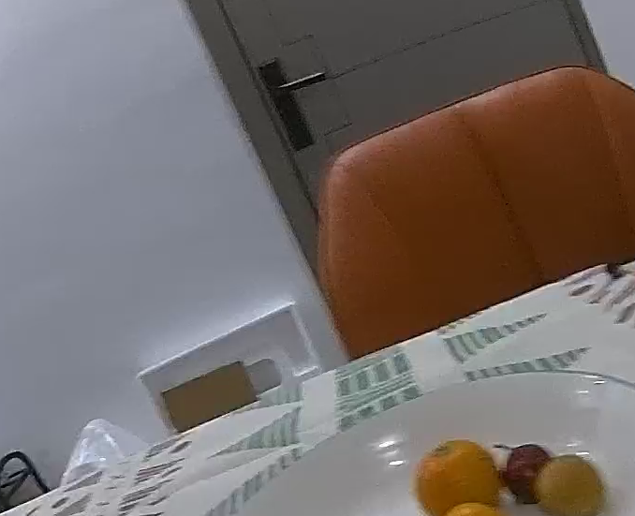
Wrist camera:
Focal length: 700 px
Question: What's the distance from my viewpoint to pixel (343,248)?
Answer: Approximately 0.755 m

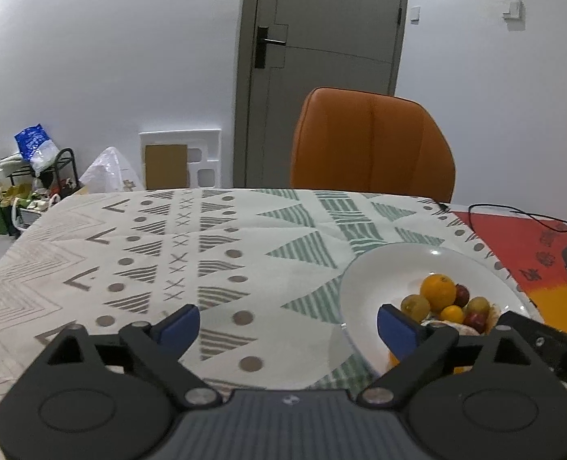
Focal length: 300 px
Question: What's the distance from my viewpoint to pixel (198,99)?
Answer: Approximately 1.470 m

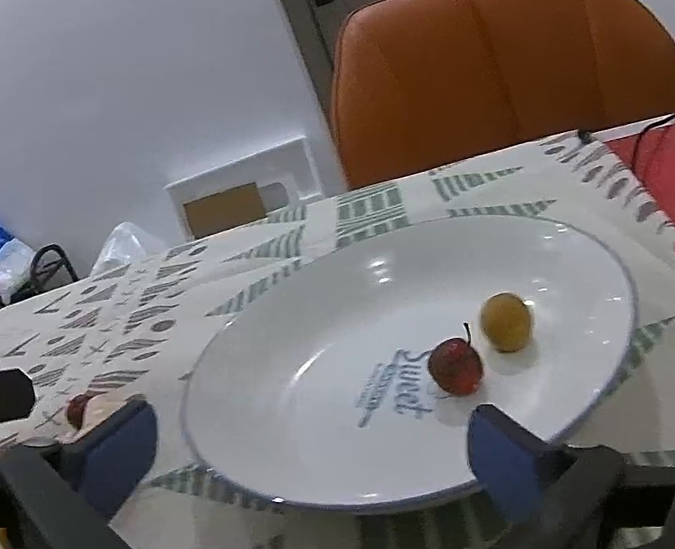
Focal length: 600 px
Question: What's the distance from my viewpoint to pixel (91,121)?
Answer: Approximately 1.770 m

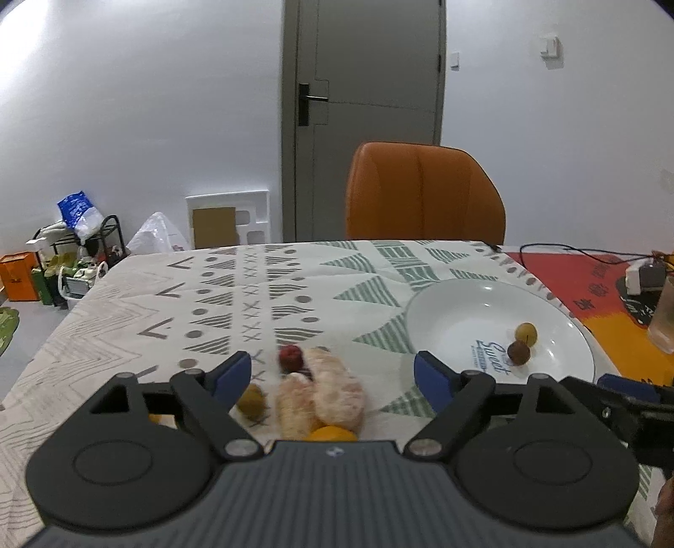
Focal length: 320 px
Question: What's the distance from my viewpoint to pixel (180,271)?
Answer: Approximately 0.435 m

